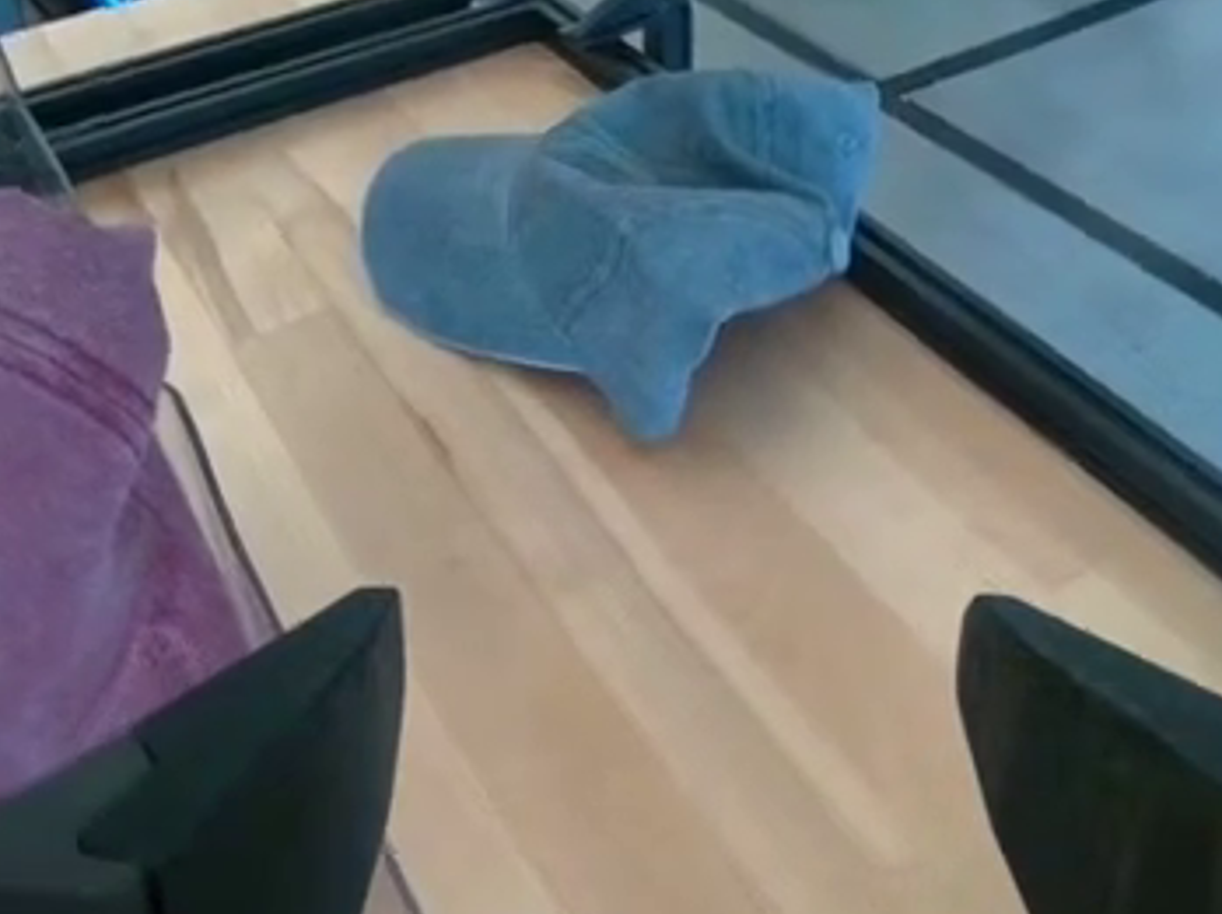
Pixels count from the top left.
**Planning a pinch grasp: is the grey cap narrower than the 8.6 centimetres finger gap?**
no

**What's the range from the camera to the grey cap? A rough figure will do.**
I'd estimate 41 centimetres.

